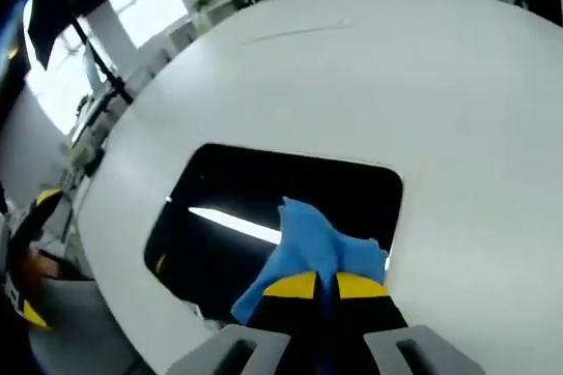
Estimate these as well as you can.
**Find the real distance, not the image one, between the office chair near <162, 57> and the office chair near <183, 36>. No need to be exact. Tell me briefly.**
About 24 inches apart.

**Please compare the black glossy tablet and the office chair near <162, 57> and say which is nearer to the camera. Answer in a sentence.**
It's the black glossy tablet.

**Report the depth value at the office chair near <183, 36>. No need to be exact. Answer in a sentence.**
That's 126 inches.

